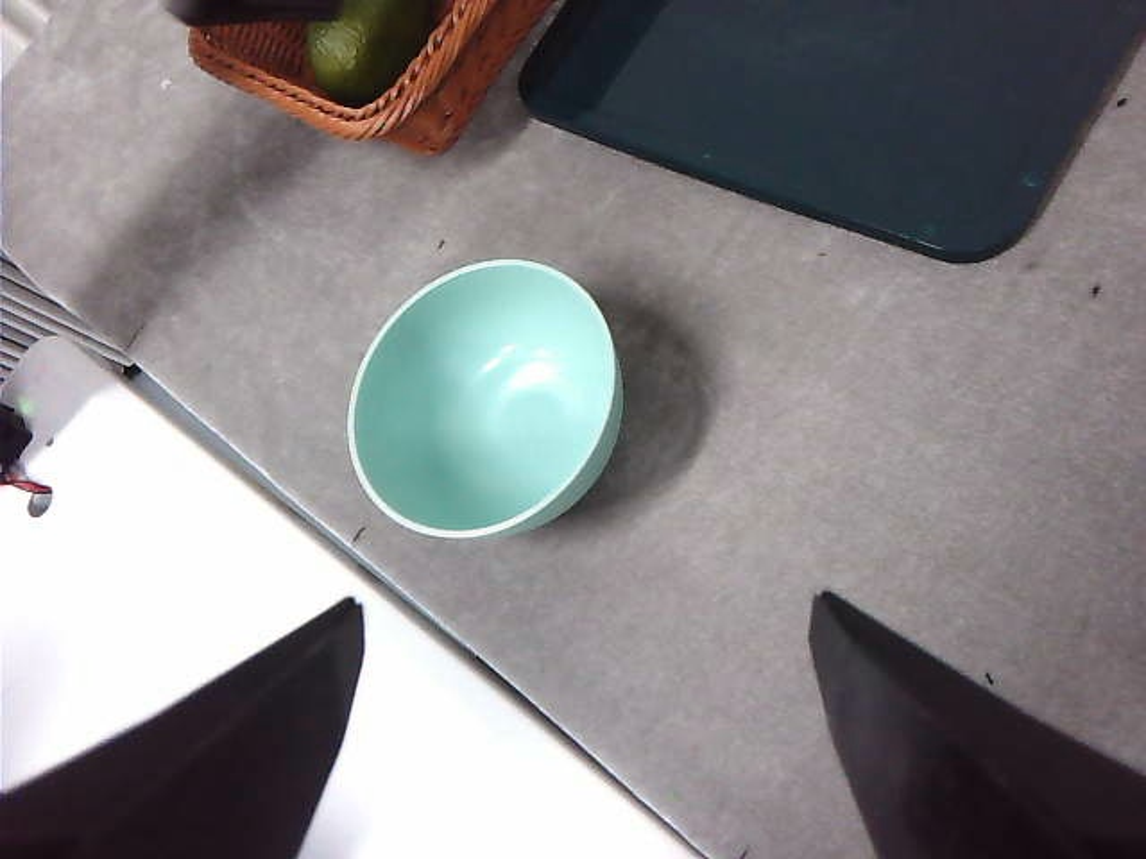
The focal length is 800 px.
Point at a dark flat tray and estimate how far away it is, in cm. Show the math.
Position in the image: (842, 92)
Edge pixels: (568, 131), (1086, 131)
Size in pixels = 1086 - 568 = 518 px
Actual size ~ 23.4 cm
Depth = focal length * actual size / size in pixels = 800 * 23.4 / 518 = 36.1 cm
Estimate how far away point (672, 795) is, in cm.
30.2
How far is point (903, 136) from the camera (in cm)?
34.9
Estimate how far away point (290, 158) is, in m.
0.50
